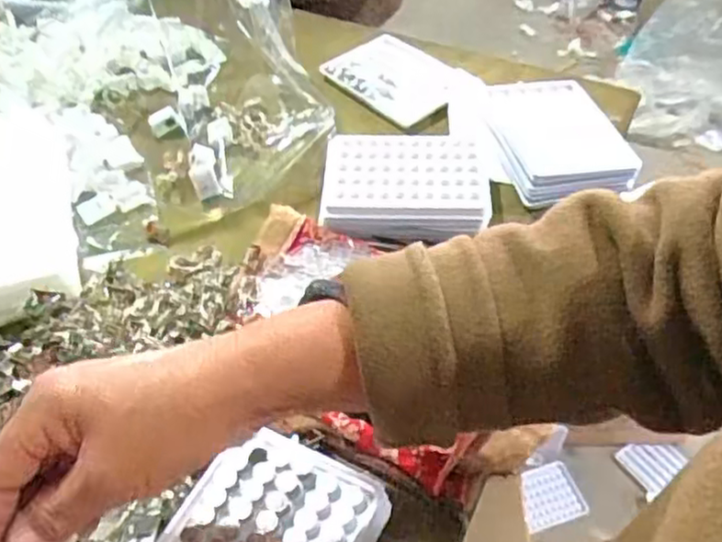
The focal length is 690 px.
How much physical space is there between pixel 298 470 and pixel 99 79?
1.503ft

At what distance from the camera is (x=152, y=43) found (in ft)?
2.347

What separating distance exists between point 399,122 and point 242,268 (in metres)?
0.233

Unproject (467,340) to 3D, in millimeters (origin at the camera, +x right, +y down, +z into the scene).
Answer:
(44, 29, 287)

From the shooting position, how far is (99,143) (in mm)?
601

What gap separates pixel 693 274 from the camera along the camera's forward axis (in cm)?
27.7

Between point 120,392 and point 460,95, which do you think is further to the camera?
point 460,95

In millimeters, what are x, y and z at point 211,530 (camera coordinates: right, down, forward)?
(-78, 135, 362)

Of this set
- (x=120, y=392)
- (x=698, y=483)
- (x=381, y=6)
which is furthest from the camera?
(x=381, y=6)

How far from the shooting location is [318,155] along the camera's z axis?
590 mm

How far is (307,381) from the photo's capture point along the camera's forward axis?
0.946 ft

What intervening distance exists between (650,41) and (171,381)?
6.180ft

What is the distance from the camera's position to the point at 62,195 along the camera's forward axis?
0.561 metres

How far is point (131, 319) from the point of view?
0.452 m

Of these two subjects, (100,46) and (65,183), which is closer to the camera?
(65,183)

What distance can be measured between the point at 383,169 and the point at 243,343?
28.8 centimetres

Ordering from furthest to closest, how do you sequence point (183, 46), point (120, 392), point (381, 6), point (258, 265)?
point (381, 6) → point (183, 46) → point (258, 265) → point (120, 392)

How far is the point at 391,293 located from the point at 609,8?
2.190 metres

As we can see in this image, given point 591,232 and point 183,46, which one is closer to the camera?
point 591,232

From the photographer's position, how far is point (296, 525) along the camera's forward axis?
0.370 m

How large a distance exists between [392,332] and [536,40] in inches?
80.23

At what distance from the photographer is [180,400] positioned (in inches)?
10.88

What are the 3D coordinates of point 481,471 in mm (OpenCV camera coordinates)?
(70, 117, 404)
